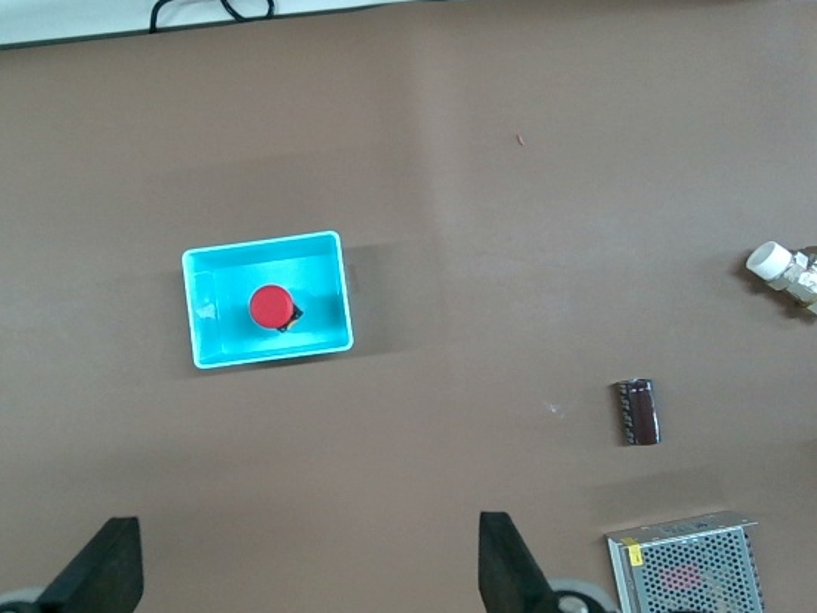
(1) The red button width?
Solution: 3.9cm
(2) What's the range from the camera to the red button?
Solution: 50.7cm
